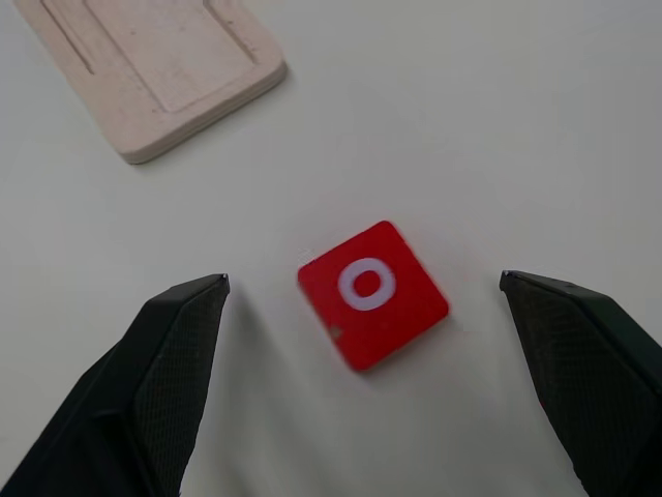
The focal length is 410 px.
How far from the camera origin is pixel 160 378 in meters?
0.06

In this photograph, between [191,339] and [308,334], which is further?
[308,334]

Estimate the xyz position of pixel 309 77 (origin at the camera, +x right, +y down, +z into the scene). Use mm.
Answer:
(-5, -57, 137)

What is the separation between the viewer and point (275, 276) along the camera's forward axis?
0.372ft

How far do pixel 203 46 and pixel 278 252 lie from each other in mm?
76

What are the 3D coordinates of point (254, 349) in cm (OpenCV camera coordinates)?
(-1.8, 2.7, 10.8)

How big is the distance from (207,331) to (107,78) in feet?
0.31

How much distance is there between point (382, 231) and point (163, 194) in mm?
67

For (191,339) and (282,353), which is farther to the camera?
(282,353)

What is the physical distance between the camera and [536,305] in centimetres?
8.7

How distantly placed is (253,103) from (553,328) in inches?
4.25

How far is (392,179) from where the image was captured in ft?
0.41

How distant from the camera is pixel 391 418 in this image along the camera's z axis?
10.3cm

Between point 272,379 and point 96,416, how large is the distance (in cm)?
5.5

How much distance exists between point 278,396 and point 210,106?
8.8 centimetres

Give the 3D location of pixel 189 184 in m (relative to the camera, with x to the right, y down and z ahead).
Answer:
(-0.041, -0.019, 0.125)

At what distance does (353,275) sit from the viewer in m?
0.10

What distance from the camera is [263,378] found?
0.11 meters

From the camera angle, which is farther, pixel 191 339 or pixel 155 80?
pixel 155 80

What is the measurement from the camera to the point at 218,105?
0.13 meters

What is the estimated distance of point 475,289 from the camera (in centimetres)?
11.2
